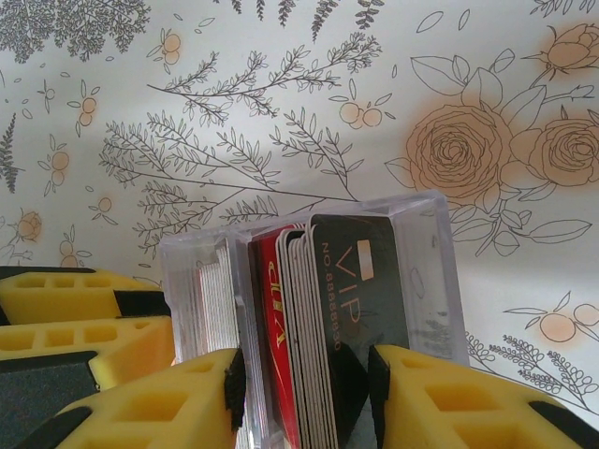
Would the right arm have the shorter reach to the box at [416, 234], if arms stood at the photo's left and right edges? yes
If this photo were mirrored left to right, would the part of the box at [416, 234] end up on the right half? no
